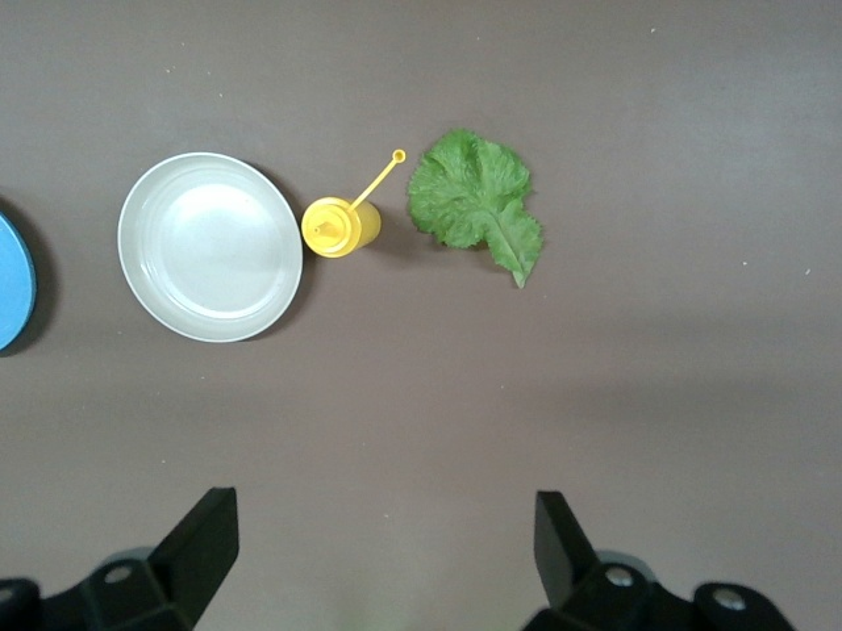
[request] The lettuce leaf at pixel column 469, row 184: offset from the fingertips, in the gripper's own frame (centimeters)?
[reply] right: 5.9cm, up: 15.2cm and forward: 36.5cm
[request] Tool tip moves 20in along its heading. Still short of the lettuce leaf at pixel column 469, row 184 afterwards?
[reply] nope
